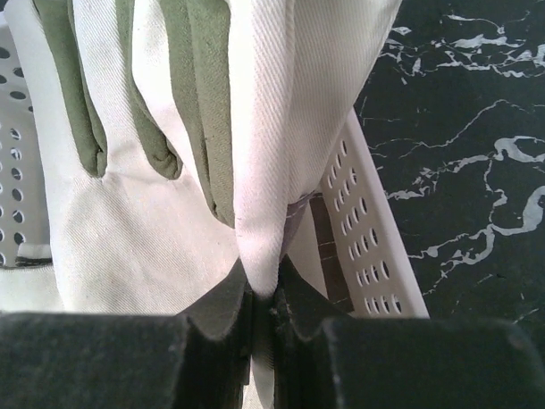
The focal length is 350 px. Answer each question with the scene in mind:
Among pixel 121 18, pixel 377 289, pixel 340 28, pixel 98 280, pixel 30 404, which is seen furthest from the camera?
pixel 377 289

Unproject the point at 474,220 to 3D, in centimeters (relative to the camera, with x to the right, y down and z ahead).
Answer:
(13.0, 1.0, 22.4)

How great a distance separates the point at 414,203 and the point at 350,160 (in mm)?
80

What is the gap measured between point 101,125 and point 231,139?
70 millimetres

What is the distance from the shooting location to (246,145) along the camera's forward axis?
3.11 inches

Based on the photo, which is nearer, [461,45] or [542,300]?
[542,300]

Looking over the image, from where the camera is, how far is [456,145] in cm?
23.9

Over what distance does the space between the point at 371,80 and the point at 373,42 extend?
0.182 meters

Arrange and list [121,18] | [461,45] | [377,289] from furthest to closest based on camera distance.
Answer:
[461,45]
[377,289]
[121,18]

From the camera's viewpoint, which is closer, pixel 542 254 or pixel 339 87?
pixel 339 87

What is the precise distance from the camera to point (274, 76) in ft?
0.239

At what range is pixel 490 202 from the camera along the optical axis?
0.744ft

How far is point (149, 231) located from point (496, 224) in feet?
0.687

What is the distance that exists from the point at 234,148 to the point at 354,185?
0.102 meters

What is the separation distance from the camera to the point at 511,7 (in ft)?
0.879

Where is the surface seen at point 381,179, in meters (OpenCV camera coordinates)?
(0.073, -0.016, 0.235)

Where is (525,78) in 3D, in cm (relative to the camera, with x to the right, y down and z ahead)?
(18.2, -9.1, 25.0)

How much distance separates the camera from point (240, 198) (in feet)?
0.278

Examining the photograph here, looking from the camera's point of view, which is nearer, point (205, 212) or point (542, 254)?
point (205, 212)

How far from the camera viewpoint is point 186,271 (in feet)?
0.490

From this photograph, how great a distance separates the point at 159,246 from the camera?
0.480 feet

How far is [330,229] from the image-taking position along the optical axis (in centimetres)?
22.5

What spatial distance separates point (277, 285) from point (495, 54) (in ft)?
0.864
